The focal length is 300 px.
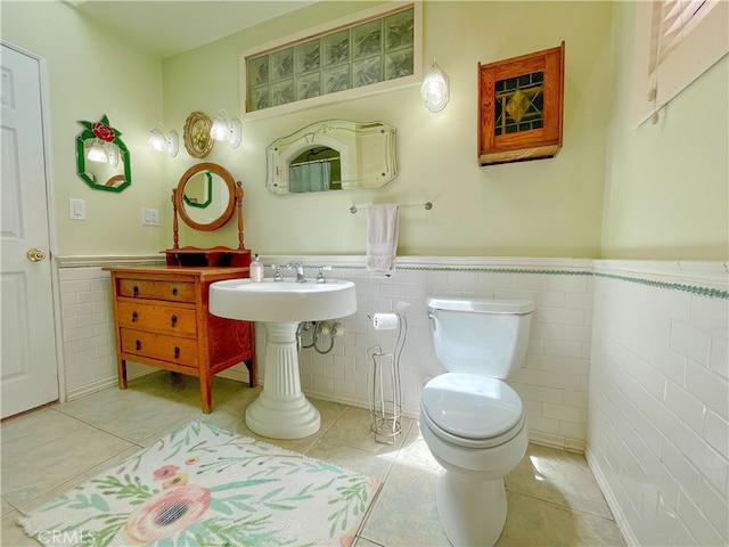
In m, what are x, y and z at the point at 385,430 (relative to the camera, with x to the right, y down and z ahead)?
(0.11, 0.80, 1.54)

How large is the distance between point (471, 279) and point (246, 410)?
1398 mm

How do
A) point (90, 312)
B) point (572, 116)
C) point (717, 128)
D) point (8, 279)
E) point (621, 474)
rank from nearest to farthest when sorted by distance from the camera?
point (717, 128) < point (621, 474) < point (572, 116) < point (8, 279) < point (90, 312)

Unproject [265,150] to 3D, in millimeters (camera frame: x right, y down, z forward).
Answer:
(-639, -794, 1945)

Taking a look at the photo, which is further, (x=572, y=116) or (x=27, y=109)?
(x=27, y=109)

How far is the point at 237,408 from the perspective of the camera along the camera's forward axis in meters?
1.75

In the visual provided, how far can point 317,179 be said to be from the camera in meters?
1.81

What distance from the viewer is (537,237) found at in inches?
55.9

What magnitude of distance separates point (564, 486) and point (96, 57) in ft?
11.3

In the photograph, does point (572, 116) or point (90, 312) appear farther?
point (90, 312)

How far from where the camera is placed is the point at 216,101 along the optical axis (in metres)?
2.09

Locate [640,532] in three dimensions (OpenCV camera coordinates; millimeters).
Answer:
(807, 757, 877)

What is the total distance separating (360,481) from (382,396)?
483mm

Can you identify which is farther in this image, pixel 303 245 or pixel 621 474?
pixel 303 245

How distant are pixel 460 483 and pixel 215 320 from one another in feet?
4.75

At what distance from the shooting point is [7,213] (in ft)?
5.20

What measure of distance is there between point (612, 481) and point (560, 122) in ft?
4.49

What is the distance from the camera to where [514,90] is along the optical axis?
50.3 inches

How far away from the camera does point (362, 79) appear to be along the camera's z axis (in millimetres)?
1707

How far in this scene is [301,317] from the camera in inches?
47.8

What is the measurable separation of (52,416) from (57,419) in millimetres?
67

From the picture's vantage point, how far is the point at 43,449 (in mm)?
1380

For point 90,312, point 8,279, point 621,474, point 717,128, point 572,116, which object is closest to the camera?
point 717,128
